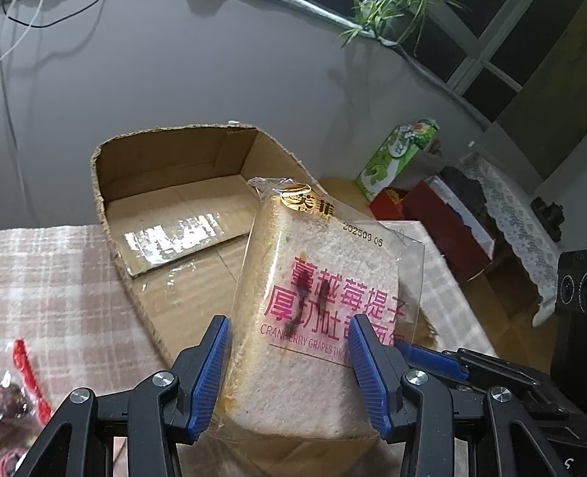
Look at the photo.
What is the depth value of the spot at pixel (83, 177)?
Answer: Roughly 20.4 inches.
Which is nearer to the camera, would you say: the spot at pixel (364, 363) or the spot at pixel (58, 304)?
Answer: That's the spot at pixel (364, 363).
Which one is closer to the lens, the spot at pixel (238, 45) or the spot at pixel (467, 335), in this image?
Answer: The spot at pixel (467, 335) is in front.
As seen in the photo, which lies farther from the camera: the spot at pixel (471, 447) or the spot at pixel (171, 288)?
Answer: Farther: the spot at pixel (171, 288)
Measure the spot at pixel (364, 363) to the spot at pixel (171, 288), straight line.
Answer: Around 5.8 inches.
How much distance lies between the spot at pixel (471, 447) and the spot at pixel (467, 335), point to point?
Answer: Around 12.3 inches.
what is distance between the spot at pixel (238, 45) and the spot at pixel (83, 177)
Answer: Close to 16.9 inches.
